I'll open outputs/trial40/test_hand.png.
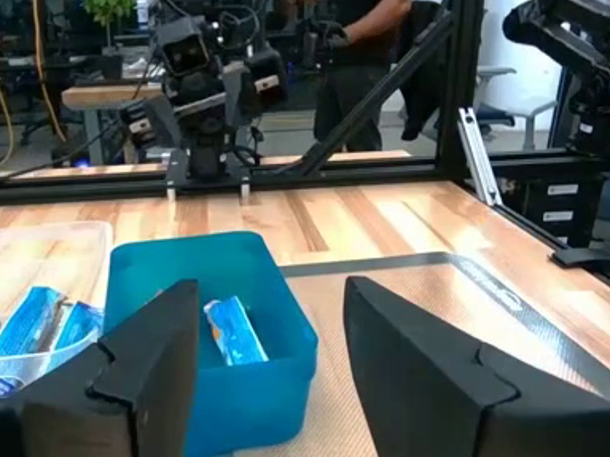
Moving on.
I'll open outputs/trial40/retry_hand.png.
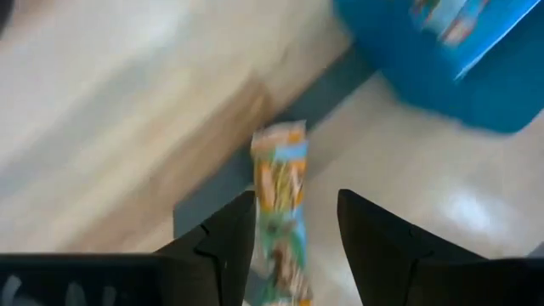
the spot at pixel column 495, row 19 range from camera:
181 millimetres
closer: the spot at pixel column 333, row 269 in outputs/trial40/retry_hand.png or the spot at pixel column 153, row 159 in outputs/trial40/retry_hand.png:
the spot at pixel column 153, row 159 in outputs/trial40/retry_hand.png
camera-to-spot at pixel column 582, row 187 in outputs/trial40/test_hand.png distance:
861 millimetres
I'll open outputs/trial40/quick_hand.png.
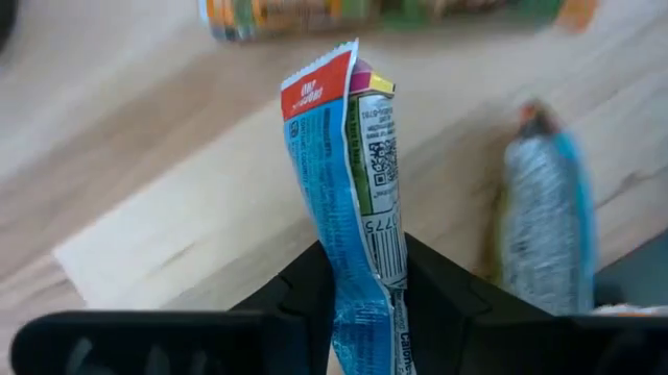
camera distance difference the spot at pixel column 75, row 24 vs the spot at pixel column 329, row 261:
51 millimetres
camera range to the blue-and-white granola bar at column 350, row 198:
81 millimetres
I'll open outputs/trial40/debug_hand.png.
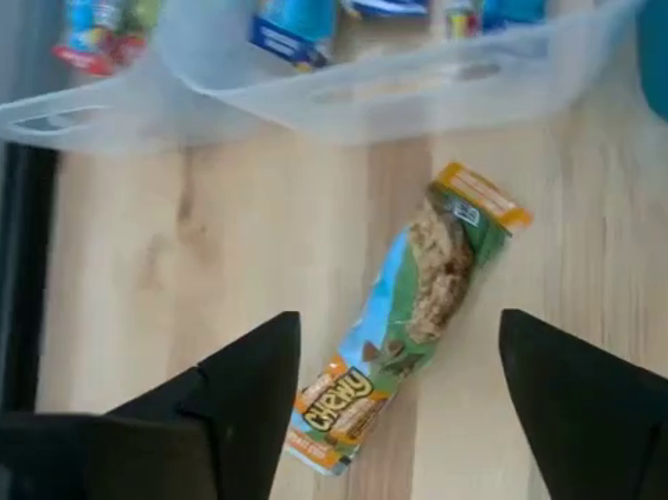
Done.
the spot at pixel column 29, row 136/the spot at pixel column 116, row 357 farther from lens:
the spot at pixel column 116, row 357
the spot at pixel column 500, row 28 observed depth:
172 millimetres
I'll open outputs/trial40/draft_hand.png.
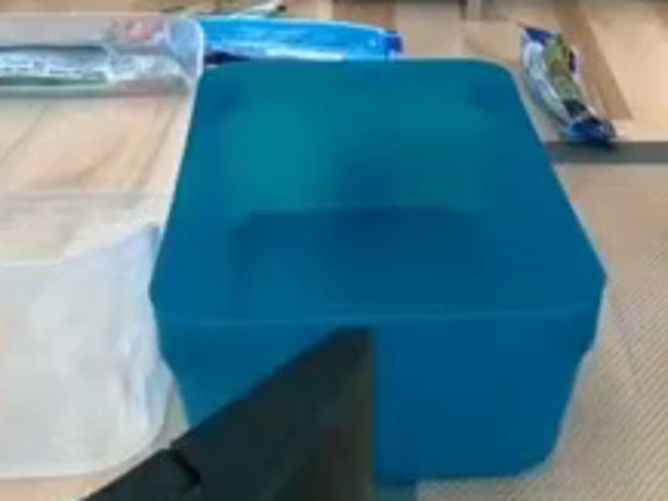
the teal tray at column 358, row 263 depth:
416 millimetres
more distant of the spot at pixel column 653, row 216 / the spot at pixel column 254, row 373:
the spot at pixel column 653, row 216
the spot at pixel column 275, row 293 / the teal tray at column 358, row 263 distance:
39 millimetres
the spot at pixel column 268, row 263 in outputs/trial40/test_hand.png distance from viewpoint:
423 millimetres
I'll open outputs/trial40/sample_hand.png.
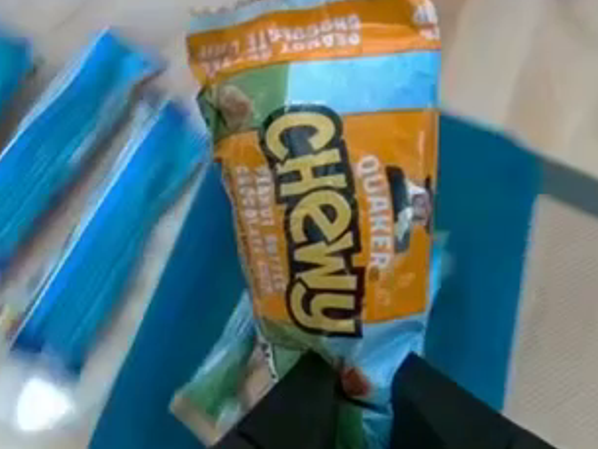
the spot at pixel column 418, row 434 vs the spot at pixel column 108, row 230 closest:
the spot at pixel column 418, row 434
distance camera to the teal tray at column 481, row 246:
286 millimetres
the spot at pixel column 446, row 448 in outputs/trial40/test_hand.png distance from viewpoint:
70 millimetres
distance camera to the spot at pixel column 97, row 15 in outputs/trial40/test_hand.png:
2080 millimetres
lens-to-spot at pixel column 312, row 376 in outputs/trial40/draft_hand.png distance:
92 millimetres
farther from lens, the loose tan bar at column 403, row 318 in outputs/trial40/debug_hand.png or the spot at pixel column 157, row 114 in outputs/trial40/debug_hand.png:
the spot at pixel column 157, row 114 in outputs/trial40/debug_hand.png
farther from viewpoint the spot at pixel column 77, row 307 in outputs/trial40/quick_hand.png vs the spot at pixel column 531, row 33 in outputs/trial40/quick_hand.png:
the spot at pixel column 77, row 307 in outputs/trial40/quick_hand.png
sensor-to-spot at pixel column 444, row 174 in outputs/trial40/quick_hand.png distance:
132 millimetres
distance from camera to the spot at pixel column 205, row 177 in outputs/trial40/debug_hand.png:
242 millimetres
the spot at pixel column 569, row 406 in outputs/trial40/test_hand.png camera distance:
62 millimetres
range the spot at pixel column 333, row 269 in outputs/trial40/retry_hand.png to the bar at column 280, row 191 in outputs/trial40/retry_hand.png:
103 millimetres
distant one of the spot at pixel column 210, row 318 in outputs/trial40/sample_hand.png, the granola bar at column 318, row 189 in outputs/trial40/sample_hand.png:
the spot at pixel column 210, row 318 in outputs/trial40/sample_hand.png
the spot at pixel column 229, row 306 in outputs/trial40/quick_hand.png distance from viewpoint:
144 millimetres
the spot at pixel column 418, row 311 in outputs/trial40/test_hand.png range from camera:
92 millimetres
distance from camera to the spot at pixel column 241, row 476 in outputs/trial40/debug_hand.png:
71 millimetres
